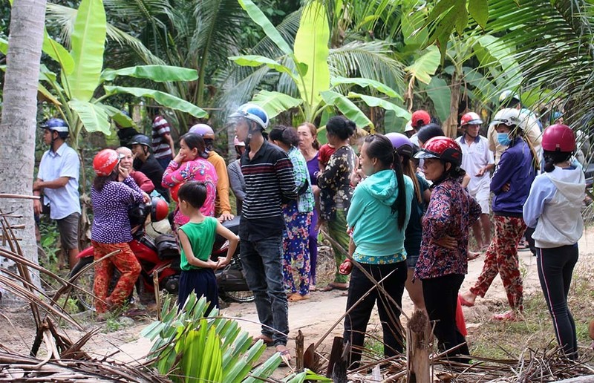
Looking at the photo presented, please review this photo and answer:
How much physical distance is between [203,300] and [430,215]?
7.19ft

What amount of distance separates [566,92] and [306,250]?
11.6 ft

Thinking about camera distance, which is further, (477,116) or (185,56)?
(185,56)

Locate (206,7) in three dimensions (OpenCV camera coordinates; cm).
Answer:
(-144, -294, 1132)

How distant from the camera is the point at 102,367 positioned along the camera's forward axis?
2111mm

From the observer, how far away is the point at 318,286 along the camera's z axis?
28.0 feet

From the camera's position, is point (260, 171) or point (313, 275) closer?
point (260, 171)

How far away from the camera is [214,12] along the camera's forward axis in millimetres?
11227

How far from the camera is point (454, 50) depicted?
11703 millimetres

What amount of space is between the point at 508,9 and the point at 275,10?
913cm

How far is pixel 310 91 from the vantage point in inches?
387

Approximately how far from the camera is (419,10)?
4.84m

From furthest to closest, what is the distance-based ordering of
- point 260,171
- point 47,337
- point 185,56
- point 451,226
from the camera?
point 185,56 > point 260,171 > point 451,226 > point 47,337

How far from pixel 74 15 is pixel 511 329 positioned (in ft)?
23.4

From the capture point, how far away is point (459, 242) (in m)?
4.75

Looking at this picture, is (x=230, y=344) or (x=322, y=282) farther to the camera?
(x=322, y=282)

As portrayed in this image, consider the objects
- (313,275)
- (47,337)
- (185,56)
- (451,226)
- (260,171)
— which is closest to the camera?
(47,337)

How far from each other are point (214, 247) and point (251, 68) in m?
6.11

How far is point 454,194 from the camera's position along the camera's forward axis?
4676 millimetres

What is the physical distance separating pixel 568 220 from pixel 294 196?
2.07 meters

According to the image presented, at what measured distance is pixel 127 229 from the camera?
7.02 meters

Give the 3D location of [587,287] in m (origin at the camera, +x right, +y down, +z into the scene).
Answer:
(3.21, 1.06, 7.82)

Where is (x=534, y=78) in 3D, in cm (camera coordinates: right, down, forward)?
(161, -77, 480)
